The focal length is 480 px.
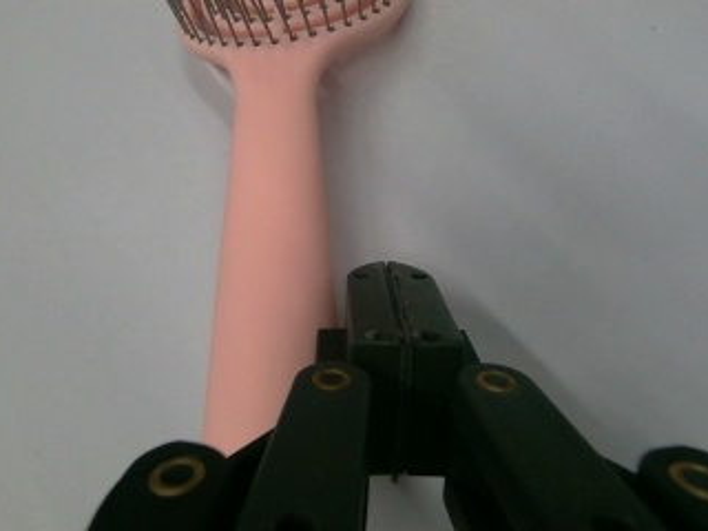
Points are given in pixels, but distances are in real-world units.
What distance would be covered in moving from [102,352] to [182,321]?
23 mm

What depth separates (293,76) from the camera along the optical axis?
9.8 cm

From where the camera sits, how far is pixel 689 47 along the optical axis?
12.9 centimetres

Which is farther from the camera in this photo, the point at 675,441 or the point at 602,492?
the point at 675,441

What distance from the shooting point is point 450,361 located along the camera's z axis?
0.07 metres

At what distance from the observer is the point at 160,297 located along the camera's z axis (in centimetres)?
12.5

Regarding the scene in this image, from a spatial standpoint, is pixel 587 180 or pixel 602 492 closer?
pixel 602 492

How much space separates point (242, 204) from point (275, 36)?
1.62 inches

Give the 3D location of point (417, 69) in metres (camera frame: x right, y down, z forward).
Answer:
(0.018, -0.056, 0.137)

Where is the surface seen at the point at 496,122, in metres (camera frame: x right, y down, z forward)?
(0.038, -0.038, 0.129)

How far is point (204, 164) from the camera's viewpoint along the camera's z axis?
13.6cm

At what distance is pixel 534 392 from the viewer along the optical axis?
68 mm

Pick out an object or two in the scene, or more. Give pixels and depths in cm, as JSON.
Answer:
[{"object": "pink hairbrush", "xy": [273, 222], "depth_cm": 8.7}]

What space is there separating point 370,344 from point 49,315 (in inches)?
3.97

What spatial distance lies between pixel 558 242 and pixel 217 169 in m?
0.09

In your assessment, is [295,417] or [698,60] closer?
[295,417]

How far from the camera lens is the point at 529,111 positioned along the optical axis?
12.9cm

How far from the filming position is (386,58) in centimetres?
14.0
